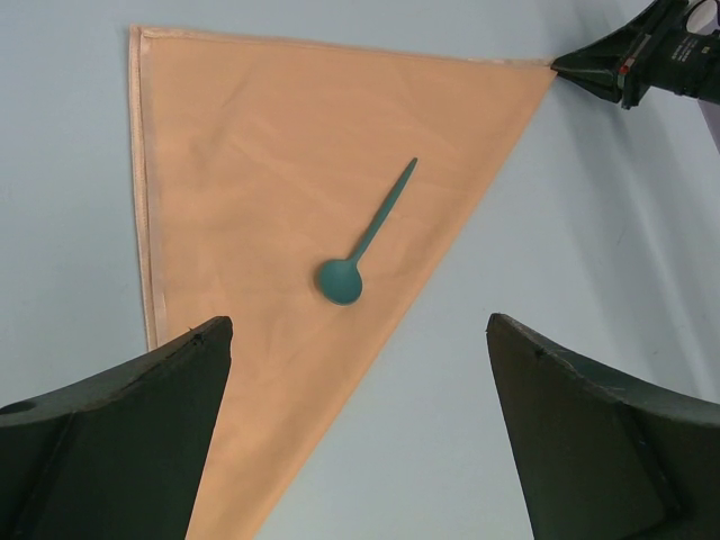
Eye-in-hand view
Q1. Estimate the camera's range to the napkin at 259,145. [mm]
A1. 393 mm

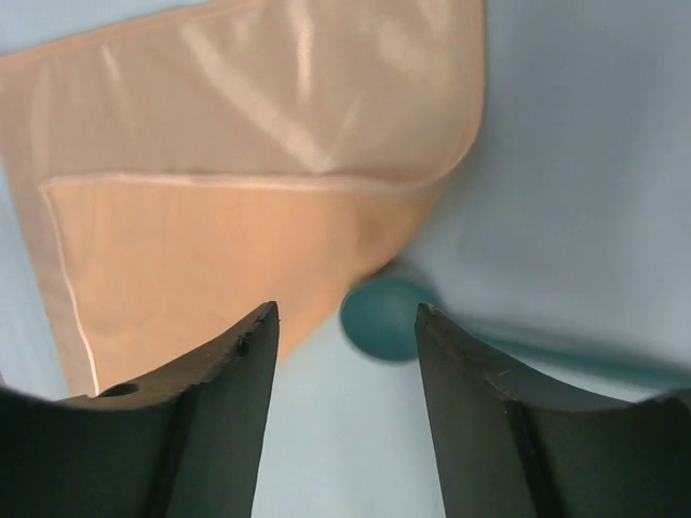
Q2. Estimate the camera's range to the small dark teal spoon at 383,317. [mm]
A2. 185 mm

